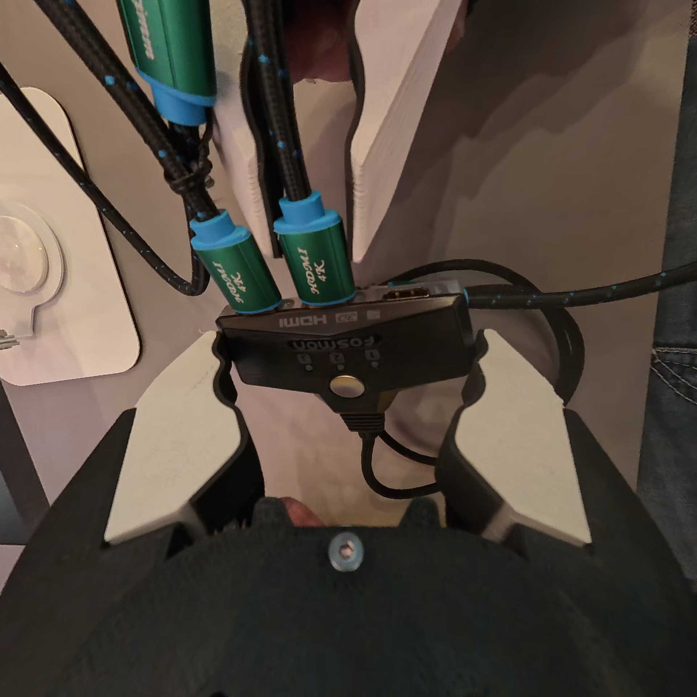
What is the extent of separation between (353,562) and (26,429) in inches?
16.71

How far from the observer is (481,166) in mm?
198

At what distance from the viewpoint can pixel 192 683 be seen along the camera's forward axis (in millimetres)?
37

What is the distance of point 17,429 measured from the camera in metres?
0.307

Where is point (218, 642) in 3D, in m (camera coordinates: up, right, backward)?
(-0.040, -0.018, -0.040)

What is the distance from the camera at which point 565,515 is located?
0.188 ft

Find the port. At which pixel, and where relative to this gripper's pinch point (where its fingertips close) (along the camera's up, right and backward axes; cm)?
[407,293], offset (1.0, 2.1, 3.5)

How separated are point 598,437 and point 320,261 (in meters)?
0.266

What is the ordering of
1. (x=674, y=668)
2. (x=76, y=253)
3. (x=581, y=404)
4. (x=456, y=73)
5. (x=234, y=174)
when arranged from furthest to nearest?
1. (x=76, y=253)
2. (x=581, y=404)
3. (x=456, y=73)
4. (x=234, y=174)
5. (x=674, y=668)

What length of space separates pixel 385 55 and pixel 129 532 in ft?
0.367

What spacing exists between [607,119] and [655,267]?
10.0 centimetres

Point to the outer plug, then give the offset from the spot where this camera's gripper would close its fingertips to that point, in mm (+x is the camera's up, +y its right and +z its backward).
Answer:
(238,283), offset (11, -37, 45)

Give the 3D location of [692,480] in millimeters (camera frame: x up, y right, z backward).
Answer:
(-104, 271, -230)

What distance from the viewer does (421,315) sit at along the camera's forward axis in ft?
0.340

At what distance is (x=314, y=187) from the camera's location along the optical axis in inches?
8.46

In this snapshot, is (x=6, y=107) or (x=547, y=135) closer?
(x=547, y=135)

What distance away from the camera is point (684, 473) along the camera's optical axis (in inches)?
9.13

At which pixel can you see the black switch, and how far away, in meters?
(339, 362), 0.115 meters

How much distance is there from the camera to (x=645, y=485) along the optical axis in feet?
0.806

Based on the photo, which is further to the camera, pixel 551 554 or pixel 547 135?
pixel 547 135
